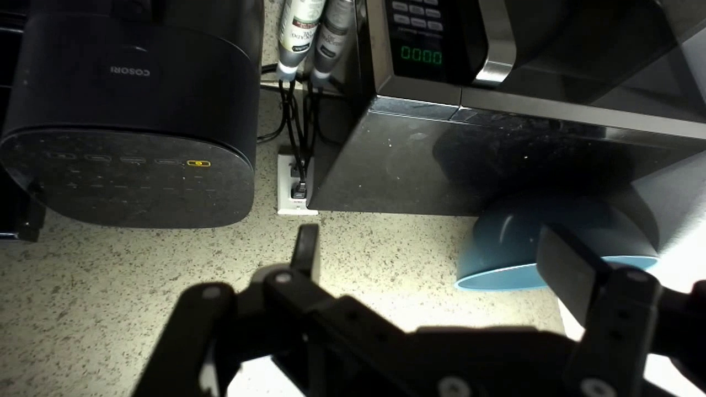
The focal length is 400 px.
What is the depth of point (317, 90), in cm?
73.0
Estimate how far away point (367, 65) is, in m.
0.392
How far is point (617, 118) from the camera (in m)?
0.451
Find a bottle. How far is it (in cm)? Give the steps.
Pixel: (300, 29)
Edges: (280, 32), (311, 42)
Apparent size = √((311 - 280)² + (42 - 32)²) = 33 px
True size ≈ 4.9 cm
Distance from the camera = focal length · true size / apparent size = 400 · 4.9 / 33 = 59.4 cm
